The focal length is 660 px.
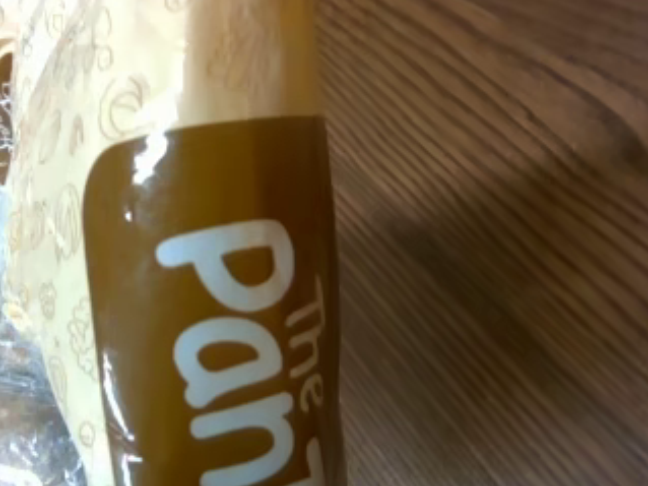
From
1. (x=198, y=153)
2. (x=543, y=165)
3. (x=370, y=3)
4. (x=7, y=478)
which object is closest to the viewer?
(x=198, y=153)

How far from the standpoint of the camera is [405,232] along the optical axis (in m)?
0.254

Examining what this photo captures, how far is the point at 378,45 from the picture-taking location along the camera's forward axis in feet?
0.915

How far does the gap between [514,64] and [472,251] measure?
2.58 inches

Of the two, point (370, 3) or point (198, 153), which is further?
point (370, 3)

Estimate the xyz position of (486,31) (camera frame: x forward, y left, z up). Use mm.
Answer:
(249, -57, 75)

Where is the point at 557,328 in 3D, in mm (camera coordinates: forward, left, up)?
(212, -71, -27)

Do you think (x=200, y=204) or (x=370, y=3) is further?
(x=370, y=3)

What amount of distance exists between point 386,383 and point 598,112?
0.114m

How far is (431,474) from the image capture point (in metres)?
0.229

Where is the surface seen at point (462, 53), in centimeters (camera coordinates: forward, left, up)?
(25.4, -4.9, 6.9)

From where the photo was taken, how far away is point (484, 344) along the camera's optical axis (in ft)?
0.741

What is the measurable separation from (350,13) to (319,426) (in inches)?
9.97

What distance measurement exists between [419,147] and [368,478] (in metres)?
0.126

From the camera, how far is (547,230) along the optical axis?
22.0 cm

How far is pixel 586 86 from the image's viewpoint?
0.222 metres

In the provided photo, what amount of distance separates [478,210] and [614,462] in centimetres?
9.0

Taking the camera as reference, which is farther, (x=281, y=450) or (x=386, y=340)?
(x=386, y=340)

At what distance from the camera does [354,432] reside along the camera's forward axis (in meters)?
0.252

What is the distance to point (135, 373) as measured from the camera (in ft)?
0.201

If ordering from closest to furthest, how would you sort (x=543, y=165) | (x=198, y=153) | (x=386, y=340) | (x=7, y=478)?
(x=198, y=153), (x=7, y=478), (x=543, y=165), (x=386, y=340)

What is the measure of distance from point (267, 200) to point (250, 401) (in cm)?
2.0

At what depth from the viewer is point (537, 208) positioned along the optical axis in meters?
0.224
